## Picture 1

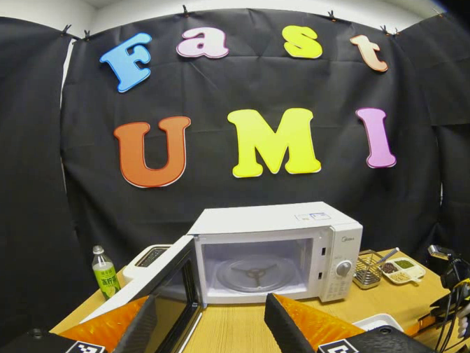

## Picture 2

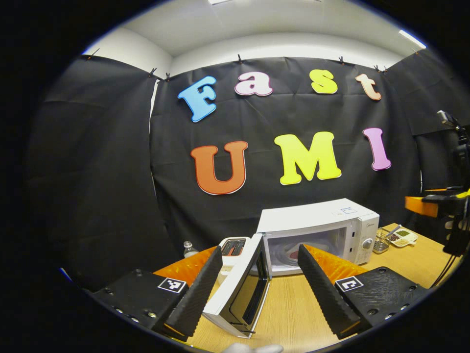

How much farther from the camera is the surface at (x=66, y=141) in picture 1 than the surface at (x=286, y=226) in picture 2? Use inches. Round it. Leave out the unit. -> 12
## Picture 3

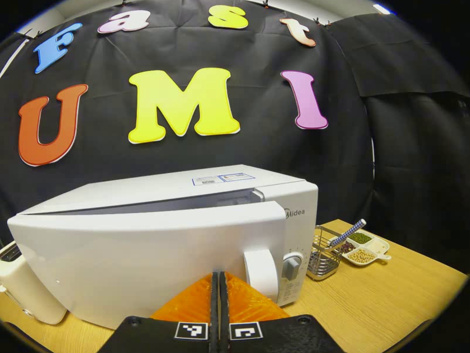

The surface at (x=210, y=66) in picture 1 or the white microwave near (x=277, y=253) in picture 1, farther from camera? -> surface at (x=210, y=66) in picture 1
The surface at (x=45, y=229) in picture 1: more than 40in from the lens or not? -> nope
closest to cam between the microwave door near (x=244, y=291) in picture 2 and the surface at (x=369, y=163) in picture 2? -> microwave door near (x=244, y=291) in picture 2
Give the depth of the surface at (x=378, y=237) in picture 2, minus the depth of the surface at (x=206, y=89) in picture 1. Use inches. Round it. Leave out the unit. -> -17
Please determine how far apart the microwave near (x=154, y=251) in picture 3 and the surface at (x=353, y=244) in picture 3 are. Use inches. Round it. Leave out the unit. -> 18
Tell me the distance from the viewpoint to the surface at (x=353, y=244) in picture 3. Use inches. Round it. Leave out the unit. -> 15
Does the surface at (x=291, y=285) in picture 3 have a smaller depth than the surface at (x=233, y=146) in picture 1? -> yep
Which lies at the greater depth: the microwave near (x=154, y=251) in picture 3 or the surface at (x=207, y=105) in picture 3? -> surface at (x=207, y=105) in picture 3
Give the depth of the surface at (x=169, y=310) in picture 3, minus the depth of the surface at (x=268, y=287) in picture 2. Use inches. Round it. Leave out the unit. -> -12
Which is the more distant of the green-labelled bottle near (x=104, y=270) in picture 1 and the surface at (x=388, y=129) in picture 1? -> surface at (x=388, y=129) in picture 1
